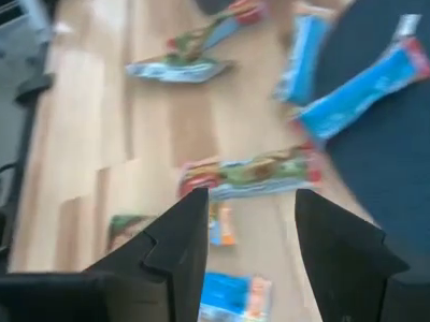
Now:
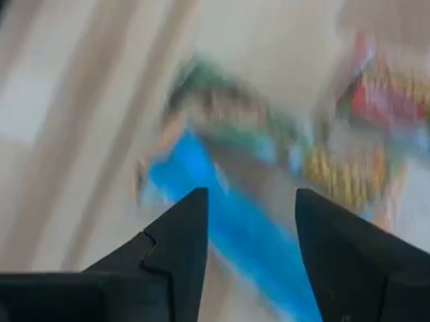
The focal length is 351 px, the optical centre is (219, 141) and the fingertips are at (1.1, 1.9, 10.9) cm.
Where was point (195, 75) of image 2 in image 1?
[117, 223]
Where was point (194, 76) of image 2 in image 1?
[116, 225]
